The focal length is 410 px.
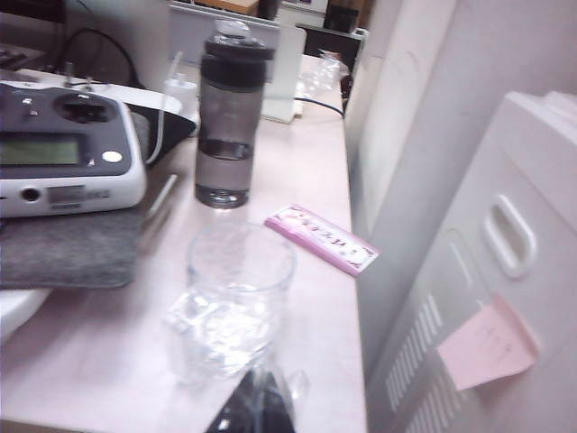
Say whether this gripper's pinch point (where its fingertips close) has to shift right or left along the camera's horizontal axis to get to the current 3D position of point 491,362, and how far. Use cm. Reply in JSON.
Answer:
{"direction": "right", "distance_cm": 16.4}

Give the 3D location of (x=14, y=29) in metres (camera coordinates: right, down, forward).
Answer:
(-0.444, -0.298, 0.644)

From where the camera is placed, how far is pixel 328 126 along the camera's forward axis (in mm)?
814

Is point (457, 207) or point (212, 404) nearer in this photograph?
point (212, 404)

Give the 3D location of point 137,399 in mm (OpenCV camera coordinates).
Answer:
(-113, 129, 293)

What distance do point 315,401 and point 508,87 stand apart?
0.365m

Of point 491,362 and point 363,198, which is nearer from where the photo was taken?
point 491,362

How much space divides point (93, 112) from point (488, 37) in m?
0.390

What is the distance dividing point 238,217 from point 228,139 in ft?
0.316

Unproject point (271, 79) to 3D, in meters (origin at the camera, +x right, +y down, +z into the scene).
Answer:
(-0.045, -0.258, 0.767)

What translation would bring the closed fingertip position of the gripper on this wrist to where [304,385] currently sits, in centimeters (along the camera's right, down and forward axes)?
(1.6, 9.4, 22.7)

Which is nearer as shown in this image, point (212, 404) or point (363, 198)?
point (212, 404)

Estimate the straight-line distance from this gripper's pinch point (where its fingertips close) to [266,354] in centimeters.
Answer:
25.0

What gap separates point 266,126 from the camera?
0.756 m

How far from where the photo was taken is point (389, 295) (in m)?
0.604

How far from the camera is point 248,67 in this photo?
419mm

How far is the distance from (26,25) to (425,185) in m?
0.651

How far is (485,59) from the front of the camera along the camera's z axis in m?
0.421

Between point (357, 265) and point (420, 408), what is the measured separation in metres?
0.177

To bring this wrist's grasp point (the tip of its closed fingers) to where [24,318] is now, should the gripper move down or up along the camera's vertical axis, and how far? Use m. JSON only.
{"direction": "down", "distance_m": 0.030}

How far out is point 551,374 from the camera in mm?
279

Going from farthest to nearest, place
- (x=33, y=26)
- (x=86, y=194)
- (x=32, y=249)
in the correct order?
(x=33, y=26) > (x=86, y=194) > (x=32, y=249)

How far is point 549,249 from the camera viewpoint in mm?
303

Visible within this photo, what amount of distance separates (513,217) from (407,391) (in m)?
0.269

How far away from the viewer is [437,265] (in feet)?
1.580

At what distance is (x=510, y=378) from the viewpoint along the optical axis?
0.320m

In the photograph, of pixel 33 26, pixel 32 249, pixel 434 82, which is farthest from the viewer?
pixel 33 26
